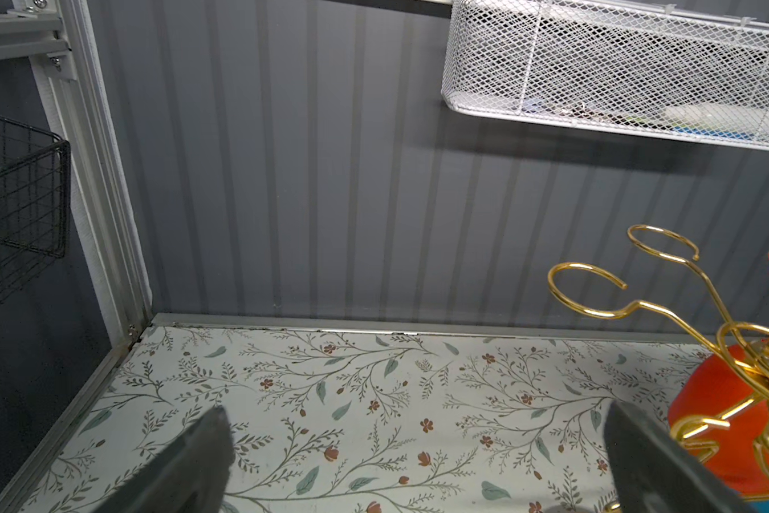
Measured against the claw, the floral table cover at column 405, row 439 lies left.
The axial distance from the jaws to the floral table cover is 23.3 cm.
